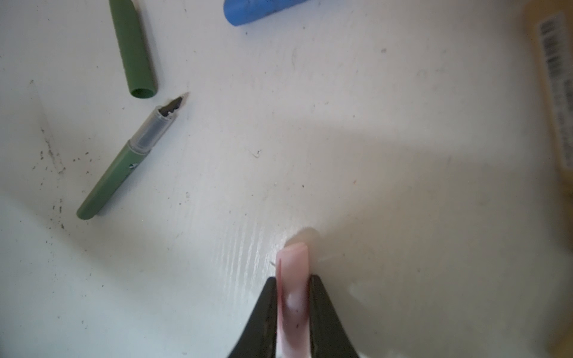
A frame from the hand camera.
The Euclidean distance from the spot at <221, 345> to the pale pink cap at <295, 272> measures 0.072 meters.
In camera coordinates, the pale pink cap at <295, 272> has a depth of 0.092 meters.
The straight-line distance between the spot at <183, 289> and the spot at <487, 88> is 0.173 meters.
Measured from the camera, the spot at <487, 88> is 0.070 meters away.
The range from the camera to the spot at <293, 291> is 0.090 meters.
